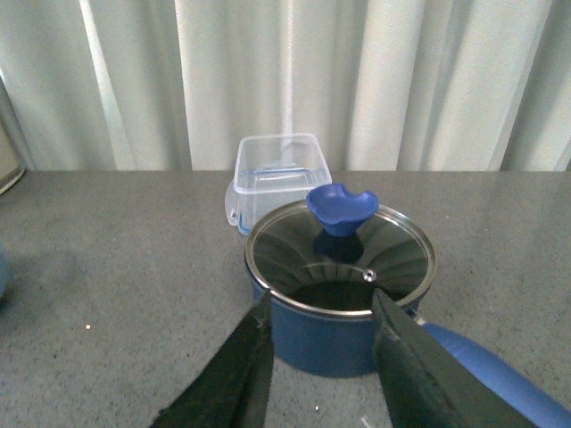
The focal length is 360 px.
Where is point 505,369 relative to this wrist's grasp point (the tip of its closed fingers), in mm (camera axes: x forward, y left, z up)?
(108, -122, -67)

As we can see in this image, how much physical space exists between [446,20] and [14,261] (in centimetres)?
72.8

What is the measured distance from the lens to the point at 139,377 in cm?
31.6

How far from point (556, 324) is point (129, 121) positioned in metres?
0.689

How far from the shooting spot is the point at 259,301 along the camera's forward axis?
92 mm

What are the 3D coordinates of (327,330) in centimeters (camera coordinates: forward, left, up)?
(27.4, -3.2, -8.7)

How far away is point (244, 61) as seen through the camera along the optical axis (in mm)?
601

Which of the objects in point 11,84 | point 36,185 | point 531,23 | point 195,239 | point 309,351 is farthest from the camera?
point 36,185

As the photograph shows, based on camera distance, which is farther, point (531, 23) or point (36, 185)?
point (36, 185)

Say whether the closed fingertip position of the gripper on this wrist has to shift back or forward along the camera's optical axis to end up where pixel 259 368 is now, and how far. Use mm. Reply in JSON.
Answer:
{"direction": "back", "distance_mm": 24}

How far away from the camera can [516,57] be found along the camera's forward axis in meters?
0.579

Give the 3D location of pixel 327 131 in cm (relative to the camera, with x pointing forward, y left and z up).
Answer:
(65.8, -7.8, 16.1)

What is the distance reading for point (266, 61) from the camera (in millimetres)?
600

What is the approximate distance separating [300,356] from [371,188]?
1.283ft

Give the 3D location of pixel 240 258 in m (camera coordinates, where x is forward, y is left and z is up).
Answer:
(0.464, 0.059, -0.052)

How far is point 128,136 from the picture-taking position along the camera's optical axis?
654 millimetres

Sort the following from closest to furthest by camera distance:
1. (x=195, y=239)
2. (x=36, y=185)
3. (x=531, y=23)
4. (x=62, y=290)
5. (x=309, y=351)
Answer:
(x=309, y=351) → (x=62, y=290) → (x=195, y=239) → (x=531, y=23) → (x=36, y=185)

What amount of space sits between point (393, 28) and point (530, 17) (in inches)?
8.40

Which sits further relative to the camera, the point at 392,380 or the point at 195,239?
the point at 195,239

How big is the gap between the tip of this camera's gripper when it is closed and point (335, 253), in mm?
214

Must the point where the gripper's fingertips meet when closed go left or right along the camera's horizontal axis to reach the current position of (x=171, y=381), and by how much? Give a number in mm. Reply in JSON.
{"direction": "left", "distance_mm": 109}

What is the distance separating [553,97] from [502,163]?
142 millimetres

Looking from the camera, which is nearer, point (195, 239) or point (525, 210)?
point (195, 239)

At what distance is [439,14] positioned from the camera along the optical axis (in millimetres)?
560

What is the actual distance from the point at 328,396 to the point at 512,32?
612mm

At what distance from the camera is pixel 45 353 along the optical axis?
33.9 centimetres

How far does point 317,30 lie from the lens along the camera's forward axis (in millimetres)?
565
